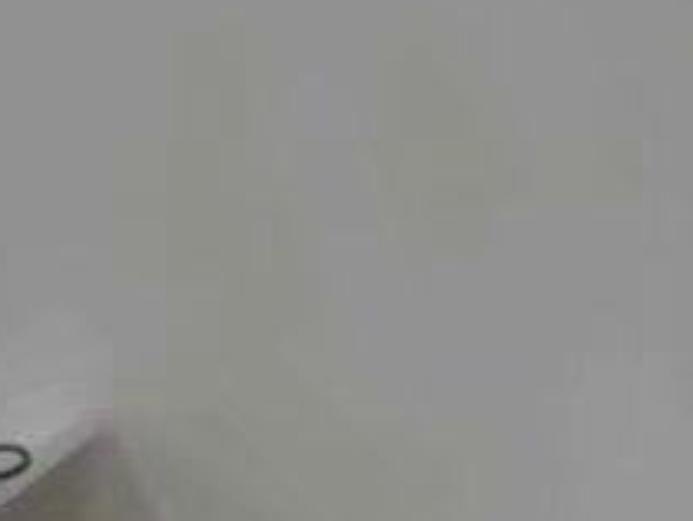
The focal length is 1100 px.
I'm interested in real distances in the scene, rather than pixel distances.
**Question:** What's the length of the vector from the point at (373, 124) to the point at (472, 423)?
**Answer:** 8.2 inches

**Question:** Give the depth of the point at (323, 316) relative to the camera.
**Answer:** 29.4 inches

**Question:** Find the distance between the point at (373, 124) and the camera.
**Answer:** 29.0 inches

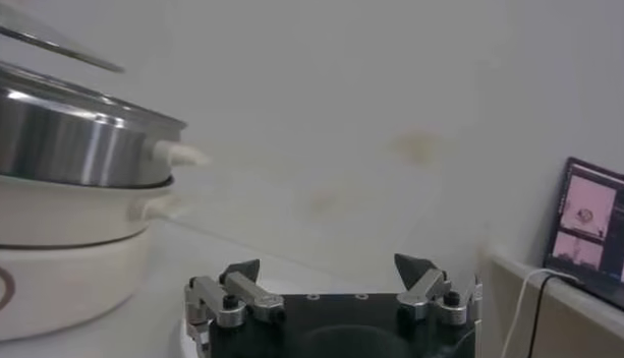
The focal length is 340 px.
**Question:** What's the length of the vector from the point at (523, 128) to the point at (288, 145)?
**Answer:** 19.3 inches

**Question:** Give the depth of the point at (17, 61) relative to the camera.
**Answer:** 26.8 inches

**Question:** Find the distance between the point at (523, 128) and the camera.
**Answer:** 27.4 inches

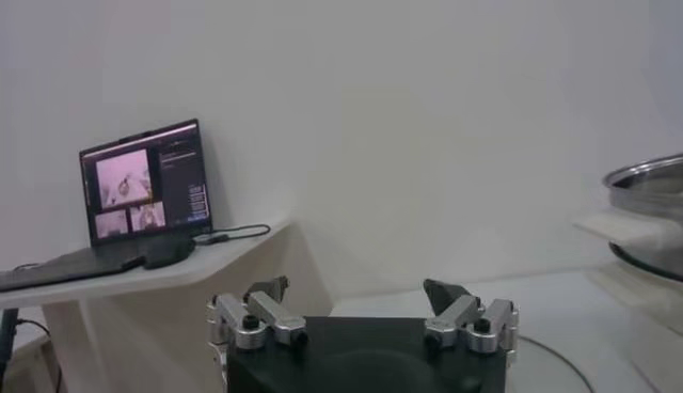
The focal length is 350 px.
**Question:** What's the length of the vector from the point at (658, 221) to the point at (472, 273)?
**Answer:** 17.6 inches

**Question:** Give the depth of the point at (658, 221) relative to the camera.
**Answer:** 11.2 inches

**Question:** Find the distance between the point at (472, 273) and the camera.
**Answer:** 28.0 inches

